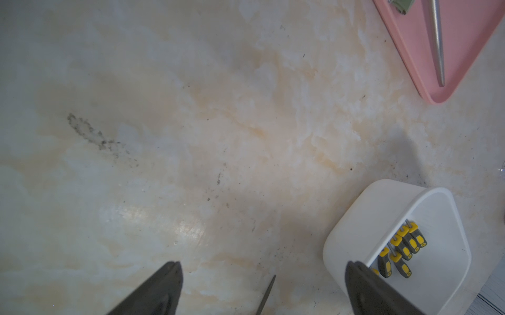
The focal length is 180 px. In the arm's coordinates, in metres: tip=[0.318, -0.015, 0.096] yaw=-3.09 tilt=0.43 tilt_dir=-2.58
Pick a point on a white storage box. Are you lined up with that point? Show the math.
White storage box: pixel (392, 201)
Spot straight below the gripper: (224, 197)
Offset right in the image ~ 0.171 m
Offset up in the image ~ -0.013 m
Image right, in the arm's axes = (cos(yaw), sin(yaw)) = (cos(-3.09), sin(-3.09)) = (-0.999, -0.052)
Image up, in the arm's axes = (-sin(yaw), cos(yaw)) = (0.052, -0.999)
Move = offset right * image right + offset up * image up = 0.171 * (-0.999, -0.052) + (-0.013) * (0.052, -0.999) = (-0.172, 0.004) m
New position = tip + move = (0.318, -0.015) + (-0.172, 0.004) = (0.146, -0.011) m
Distance to move = sqrt((-0.172)**2 + 0.004**2) = 0.172 m
Lined up (within 0.02 m)? 0.172 >= 0.02, so no
